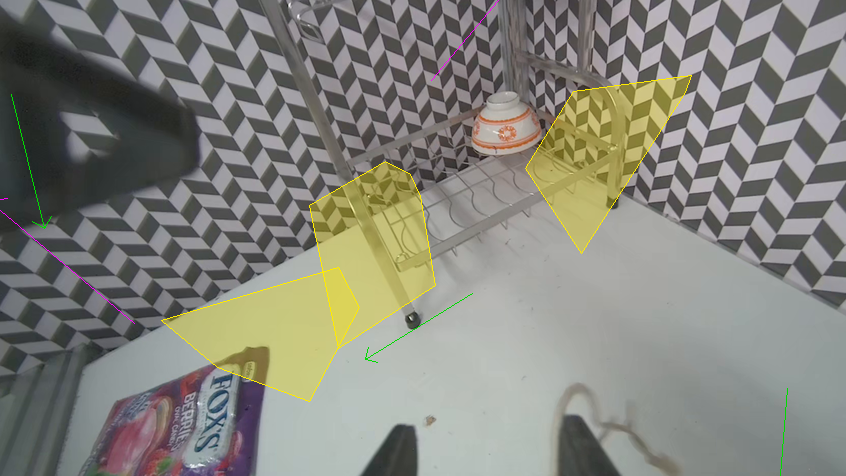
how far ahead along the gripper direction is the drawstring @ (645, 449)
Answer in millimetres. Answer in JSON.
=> {"answer_mm": 106}
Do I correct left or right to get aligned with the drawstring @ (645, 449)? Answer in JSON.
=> {"answer": "right"}
